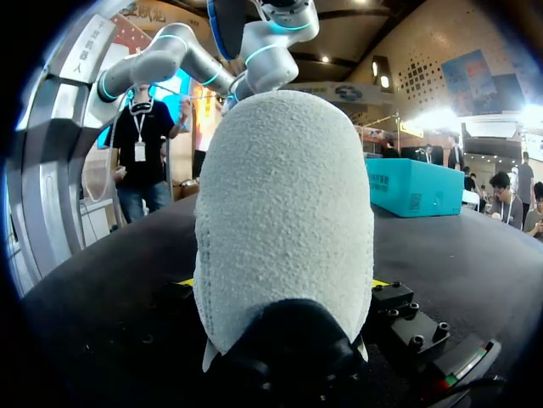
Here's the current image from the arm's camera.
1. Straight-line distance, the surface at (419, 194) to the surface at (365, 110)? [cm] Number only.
649.2
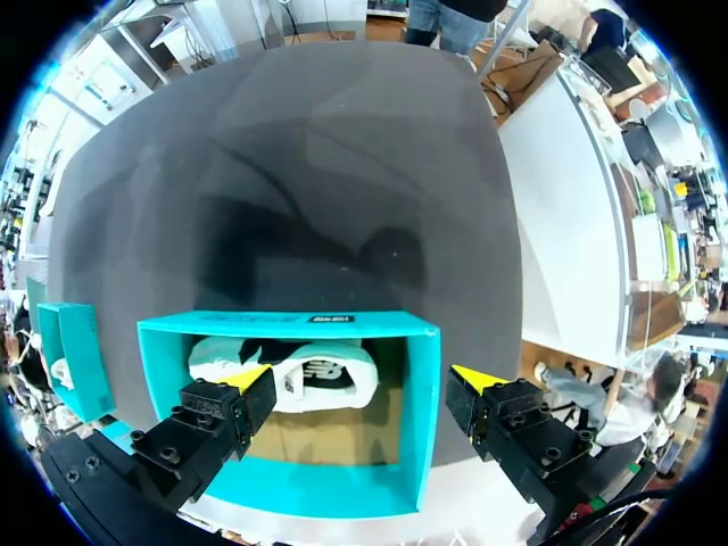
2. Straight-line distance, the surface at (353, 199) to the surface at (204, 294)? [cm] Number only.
29.8
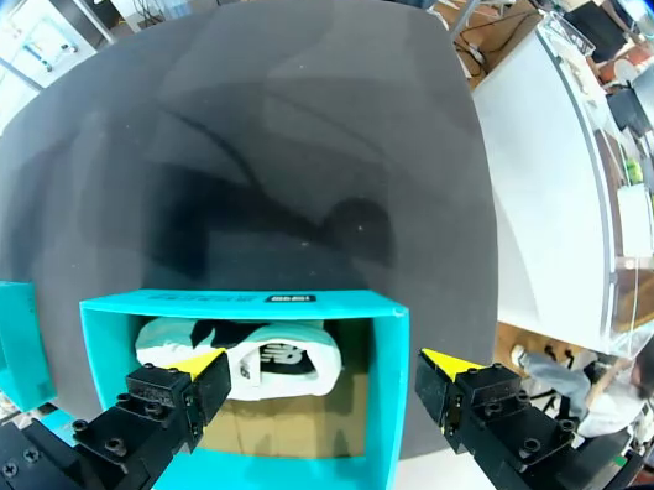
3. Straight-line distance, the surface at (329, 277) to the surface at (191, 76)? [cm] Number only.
44.8
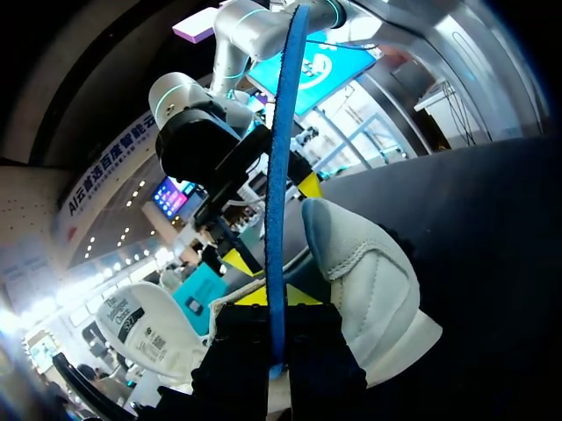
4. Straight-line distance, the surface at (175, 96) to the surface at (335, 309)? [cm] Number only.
30.1
